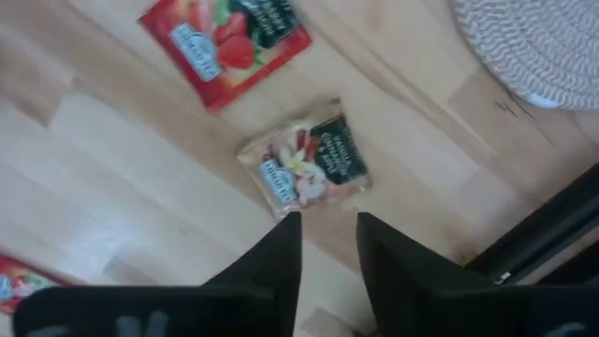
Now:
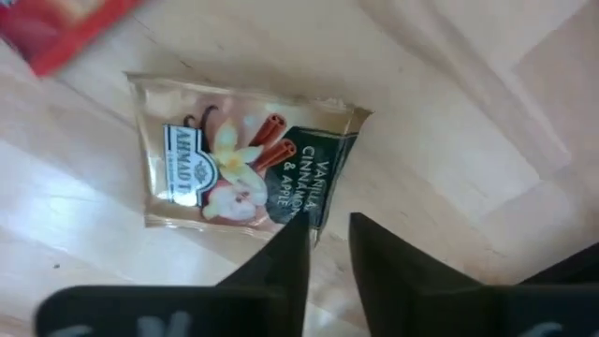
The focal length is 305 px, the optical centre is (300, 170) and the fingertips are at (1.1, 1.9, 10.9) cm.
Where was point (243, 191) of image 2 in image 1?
[310, 176]
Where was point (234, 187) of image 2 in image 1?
[305, 177]
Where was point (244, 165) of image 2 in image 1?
[301, 162]
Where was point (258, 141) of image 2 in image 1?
[300, 147]
